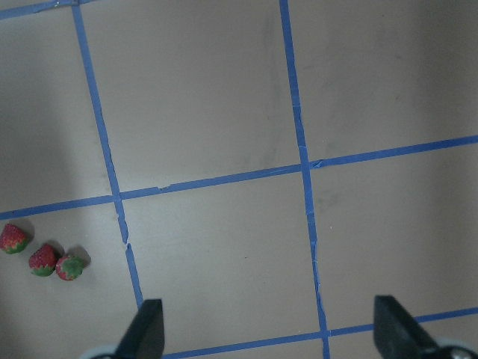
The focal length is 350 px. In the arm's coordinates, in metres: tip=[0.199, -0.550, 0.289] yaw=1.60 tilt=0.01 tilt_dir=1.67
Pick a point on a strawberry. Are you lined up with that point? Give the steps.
Strawberry: pixel (13, 241)
Where the gripper would land: (249, 202)
Gap right in the picture ≈ -0.294 m
Gap up in the picture ≈ -0.036 m
Picture right, in the arm's axes = (cos(yaw), sin(yaw)) = (cos(1.60), sin(1.60)) = (-0.029, 1.000)
Picture up, in the arm's axes = (-sin(yaw), cos(yaw)) = (-1.000, -0.029)
Move = gap right × picture right + gap up × picture up = -0.294 × (-0.029, 1.000) + (-0.036) × (-1.000, -0.029) = (0.045, -0.293) m
Goal = tip + move = (0.199, -0.550) + (0.045, -0.293) = (0.244, -0.843) m
Length of the move = √(0.045² + (-0.293)²) = 0.296 m
Lined up (within 0.02 m)? 0.296 ≥ 0.02, so no
